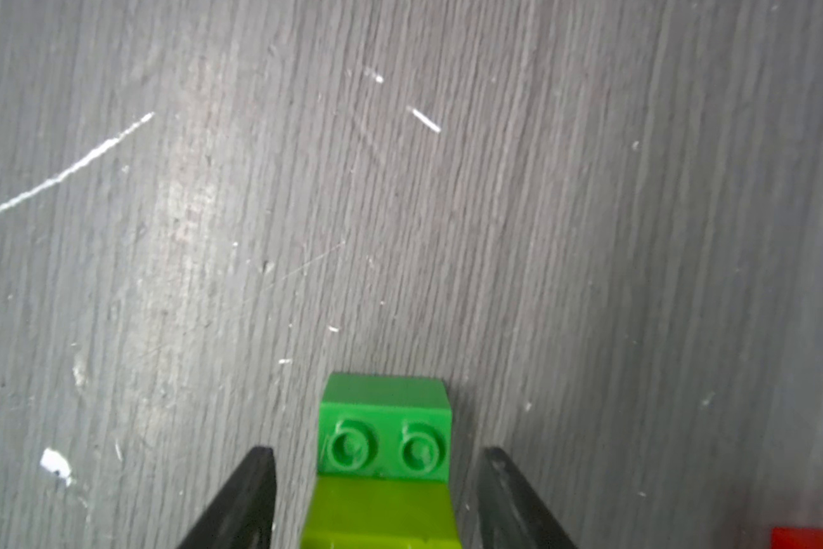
Q1. Please report the left/right offset of the green brick located at (383, 426) from the gripper.
A1. Approximately 0.2cm left.

Q2. I need the distance between the fingertips and the yellow-green brick located at (380, 539).
A2. My estimate: 1.4cm.

Q3. Report the green brick located at (383, 426)'s offset above or below the gripper's aim line in the gripper's frame.
A3. Nudge it 0.4cm up.

